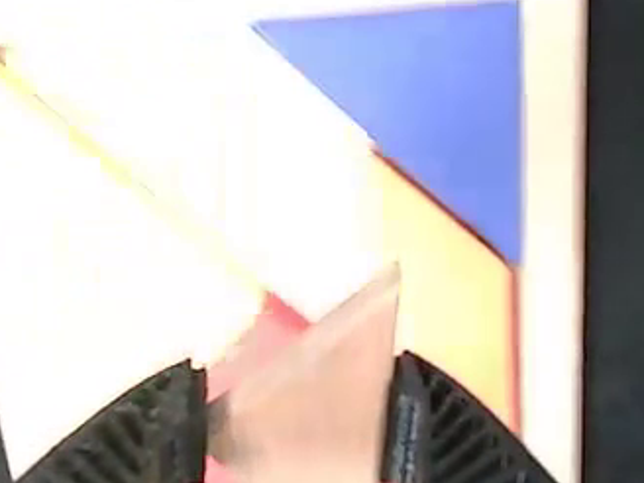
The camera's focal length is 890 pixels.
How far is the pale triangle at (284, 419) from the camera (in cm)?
13.4
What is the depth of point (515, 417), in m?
0.19
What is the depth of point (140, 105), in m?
0.17
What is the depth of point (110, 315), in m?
0.19
